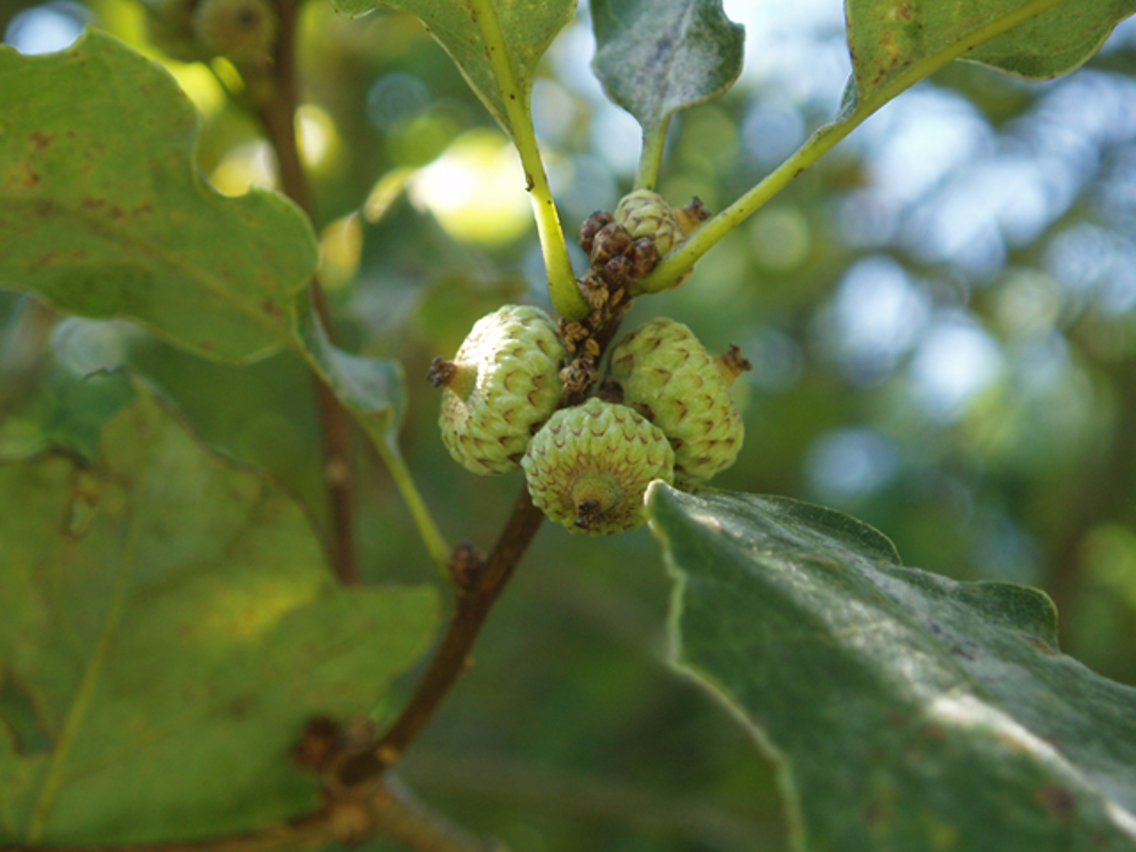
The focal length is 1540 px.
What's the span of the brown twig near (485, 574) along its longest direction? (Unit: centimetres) 5.3 cm
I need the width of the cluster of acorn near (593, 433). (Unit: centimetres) 2.6 cm
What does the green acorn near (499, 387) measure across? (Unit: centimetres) 1.5 cm
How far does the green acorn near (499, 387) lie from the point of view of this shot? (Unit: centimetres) 13.4 cm
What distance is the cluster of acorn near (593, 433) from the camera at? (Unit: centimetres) 12.7 cm
